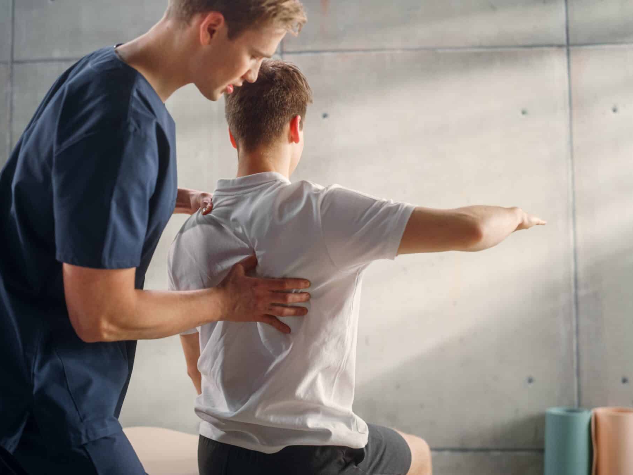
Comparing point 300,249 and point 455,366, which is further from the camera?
point 455,366

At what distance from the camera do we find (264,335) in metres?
1.25

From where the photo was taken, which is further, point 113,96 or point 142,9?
point 142,9

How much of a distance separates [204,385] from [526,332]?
211cm

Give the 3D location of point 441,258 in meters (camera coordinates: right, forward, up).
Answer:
(0.63, 3.01, -0.11)

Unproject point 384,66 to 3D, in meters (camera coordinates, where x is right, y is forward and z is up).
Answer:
(0.35, 3.05, 0.88)

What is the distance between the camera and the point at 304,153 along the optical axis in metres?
3.05

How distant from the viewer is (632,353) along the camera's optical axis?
2989 mm

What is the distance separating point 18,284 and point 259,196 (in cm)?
50

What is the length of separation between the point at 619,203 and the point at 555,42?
88cm

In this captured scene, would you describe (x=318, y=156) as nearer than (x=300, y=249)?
No

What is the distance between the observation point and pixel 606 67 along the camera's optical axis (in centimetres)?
304

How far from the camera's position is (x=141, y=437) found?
2.60 meters

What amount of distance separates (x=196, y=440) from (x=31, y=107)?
194cm

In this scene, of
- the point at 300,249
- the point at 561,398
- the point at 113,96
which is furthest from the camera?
the point at 561,398

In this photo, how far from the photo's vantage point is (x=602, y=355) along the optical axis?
2.98 metres

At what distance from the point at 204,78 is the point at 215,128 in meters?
2.10

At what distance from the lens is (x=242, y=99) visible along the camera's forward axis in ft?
4.56

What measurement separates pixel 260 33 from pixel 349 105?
81.4 inches

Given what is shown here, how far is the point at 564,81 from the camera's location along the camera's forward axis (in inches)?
119

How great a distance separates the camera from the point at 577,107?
3.03 m

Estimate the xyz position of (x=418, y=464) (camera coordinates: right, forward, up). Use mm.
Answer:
(278, 1622, -621)

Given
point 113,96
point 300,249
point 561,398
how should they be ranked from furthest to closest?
point 561,398 > point 300,249 > point 113,96
